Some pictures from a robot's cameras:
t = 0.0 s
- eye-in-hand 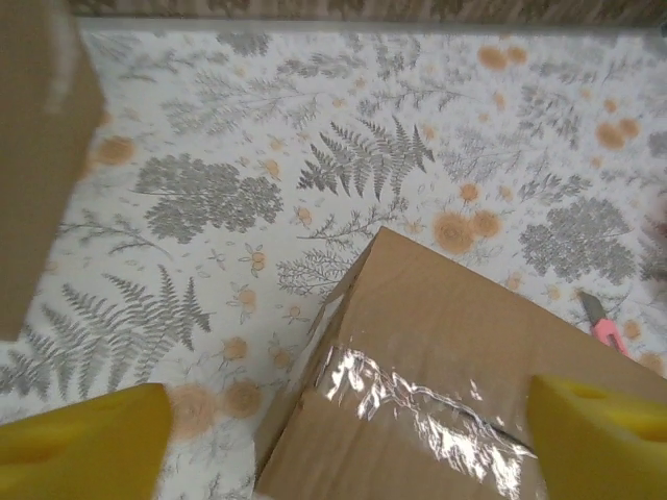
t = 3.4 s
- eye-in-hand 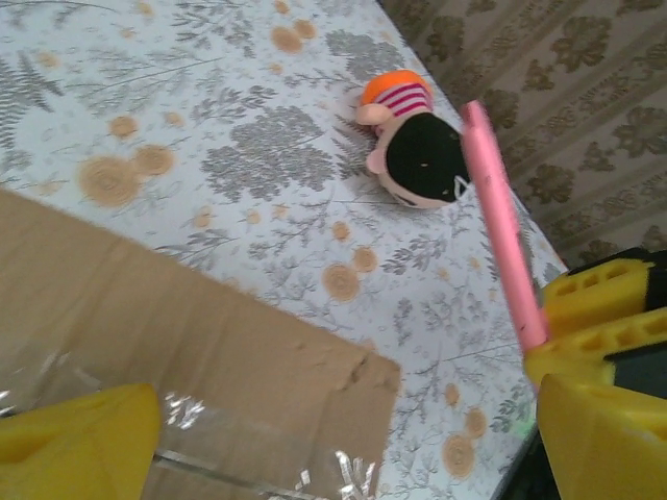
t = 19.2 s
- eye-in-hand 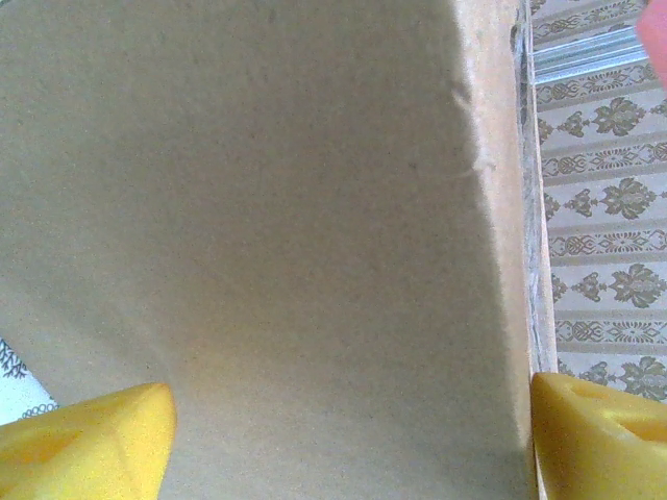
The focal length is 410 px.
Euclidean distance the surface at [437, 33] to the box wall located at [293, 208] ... 0.034 m
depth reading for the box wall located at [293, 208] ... 0.068 m
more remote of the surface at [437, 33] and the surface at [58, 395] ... the surface at [58, 395]
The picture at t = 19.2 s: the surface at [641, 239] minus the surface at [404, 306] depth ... 0.563 m
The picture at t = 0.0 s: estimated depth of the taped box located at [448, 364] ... 0.193 m
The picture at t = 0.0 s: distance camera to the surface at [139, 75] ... 0.404 m
